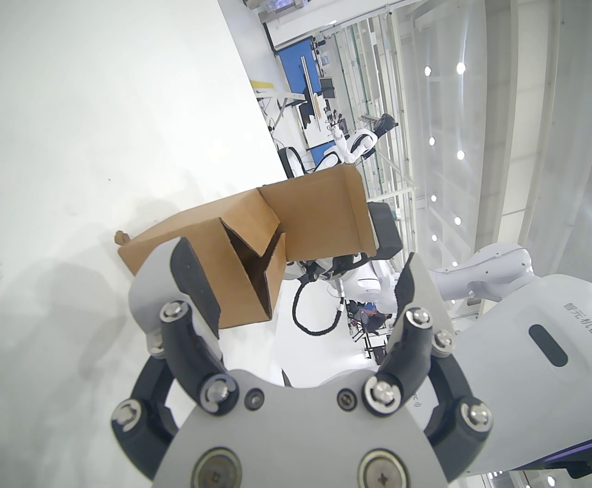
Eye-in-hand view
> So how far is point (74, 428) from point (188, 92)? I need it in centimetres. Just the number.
33.8
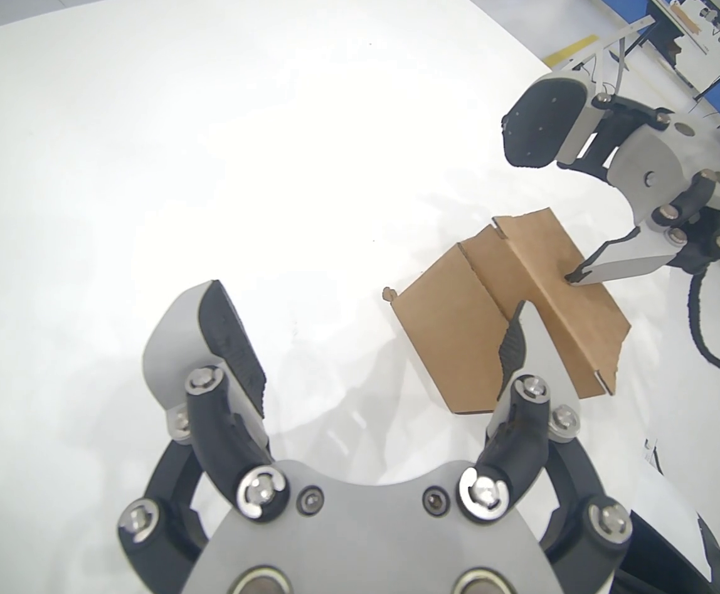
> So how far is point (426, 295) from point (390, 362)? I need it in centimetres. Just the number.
4.8
